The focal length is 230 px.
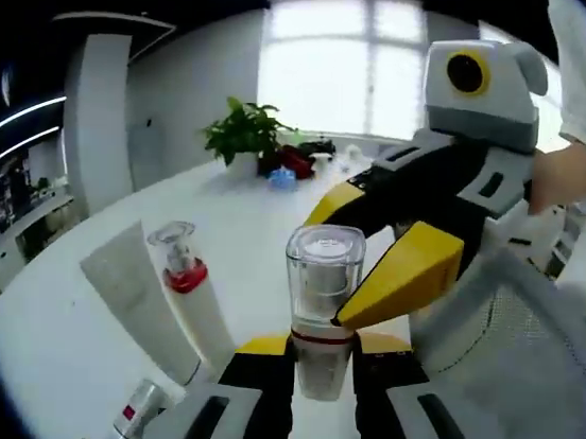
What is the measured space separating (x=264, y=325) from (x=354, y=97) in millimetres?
2160

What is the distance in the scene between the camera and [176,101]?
224.7 centimetres

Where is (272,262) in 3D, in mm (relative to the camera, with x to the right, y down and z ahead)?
(-39, 79, 412)

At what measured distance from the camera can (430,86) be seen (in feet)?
0.349

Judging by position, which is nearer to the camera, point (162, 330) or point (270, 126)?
point (162, 330)

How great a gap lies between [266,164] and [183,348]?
94.0 centimetres

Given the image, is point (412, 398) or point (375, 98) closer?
point (412, 398)

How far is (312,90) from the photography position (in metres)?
1.946

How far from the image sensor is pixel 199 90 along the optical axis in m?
2.156

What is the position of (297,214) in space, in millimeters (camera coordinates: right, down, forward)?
(13, -13, 612)

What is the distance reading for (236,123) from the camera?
89.1cm

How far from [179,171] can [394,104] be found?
2.580m

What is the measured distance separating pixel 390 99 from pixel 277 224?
6.368 feet

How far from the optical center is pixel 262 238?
1.637 ft

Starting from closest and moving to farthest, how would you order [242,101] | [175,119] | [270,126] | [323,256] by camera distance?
[323,256] → [270,126] → [242,101] → [175,119]

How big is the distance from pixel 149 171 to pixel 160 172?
0.829 ft

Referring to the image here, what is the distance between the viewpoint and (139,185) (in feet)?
9.238

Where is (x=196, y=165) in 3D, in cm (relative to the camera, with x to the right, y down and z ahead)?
(-118.4, -66.7, 253.2)

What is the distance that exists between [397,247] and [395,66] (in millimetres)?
2345

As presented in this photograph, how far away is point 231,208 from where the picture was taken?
0.670 m

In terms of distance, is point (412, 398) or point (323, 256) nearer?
point (412, 398)

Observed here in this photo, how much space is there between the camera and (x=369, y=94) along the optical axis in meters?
1.821

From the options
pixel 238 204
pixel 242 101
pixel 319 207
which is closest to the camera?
pixel 319 207
